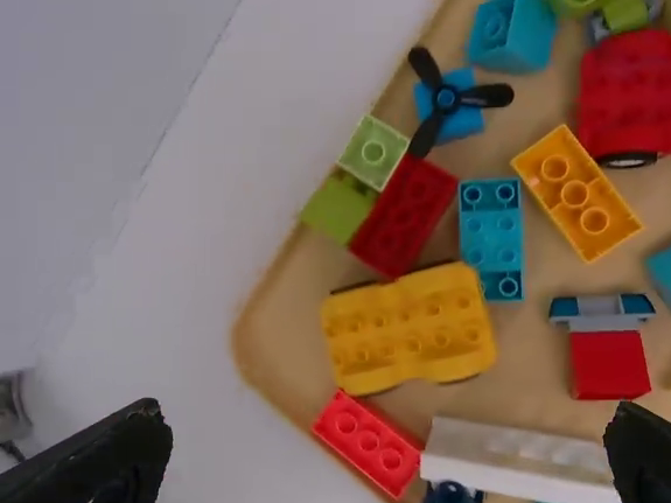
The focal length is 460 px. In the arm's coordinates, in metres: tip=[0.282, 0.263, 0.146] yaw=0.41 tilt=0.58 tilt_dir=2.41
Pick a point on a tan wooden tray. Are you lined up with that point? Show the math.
Tan wooden tray: at (263, 328)
Going straight down, the gripper lands at: (458, 346)
Gap right in the picture ≈ -0.129 m
Gap up in the picture ≈ 0.005 m
Picture right, in the arm's axes = (cos(yaw), sin(yaw)) = (cos(0.41), sin(0.41)) = (0.917, 0.399)
Picture up, in the arm's axes = (-sin(yaw), cos(yaw)) = (-0.399, 0.917)
Move = gap right × picture right + gap up × picture up = -0.129 × (0.917, 0.399) + 0.005 × (-0.399, 0.917) = (-0.120, -0.047) m
New position = tip + move = (0.282, 0.263) + (-0.120, -0.047) = (0.162, 0.216) m
Length of the move = √((-0.120)² + (-0.047)²) = 0.129 m
Lined up (within 0.02 m)? 0.129 ≥ 0.02, so no
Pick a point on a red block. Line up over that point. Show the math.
Red block: at (609, 368)
Going straight down, the gripper lands at: (458, 346)
Gap right in the picture ≈ 0.071 m
Gap up in the picture ≈ -0.009 m
Picture right, in the arm's axes = (cos(yaw), sin(yaw)) = (cos(0.41), sin(0.41)) = (0.917, 0.399)
Picture up, in the arm's axes = (-sin(yaw), cos(yaw)) = (-0.399, 0.917)
Move = gap right × picture right + gap up × picture up = 0.071 × (0.917, 0.399) + (-0.009) × (-0.399, 0.917) = (0.069, 0.020) m
New position = tip + move = (0.282, 0.263) + (0.069, 0.020) = (0.351, 0.283) m
Length of the move = √(0.069² + 0.020²) = 0.072 m
Lined up already (within 0.02 m)? 0.072 ≥ 0.02, so no
